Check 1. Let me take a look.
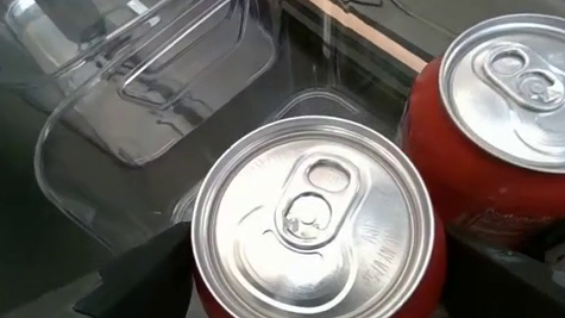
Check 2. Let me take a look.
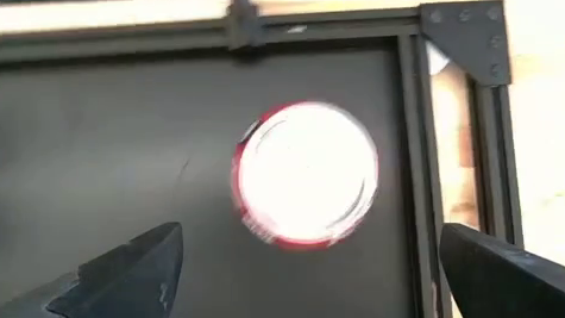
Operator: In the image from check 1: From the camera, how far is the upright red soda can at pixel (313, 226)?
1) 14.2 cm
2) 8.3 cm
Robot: 2
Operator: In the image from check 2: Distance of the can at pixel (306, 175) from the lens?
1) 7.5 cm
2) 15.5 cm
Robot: 2
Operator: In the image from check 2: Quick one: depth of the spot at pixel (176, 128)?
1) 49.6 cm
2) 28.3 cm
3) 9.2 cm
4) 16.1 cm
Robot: 2
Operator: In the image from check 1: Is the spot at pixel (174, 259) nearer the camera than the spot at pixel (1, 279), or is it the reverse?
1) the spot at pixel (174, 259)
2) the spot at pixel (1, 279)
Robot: 1
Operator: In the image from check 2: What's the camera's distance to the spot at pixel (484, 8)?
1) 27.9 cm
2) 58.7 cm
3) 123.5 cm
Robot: 1
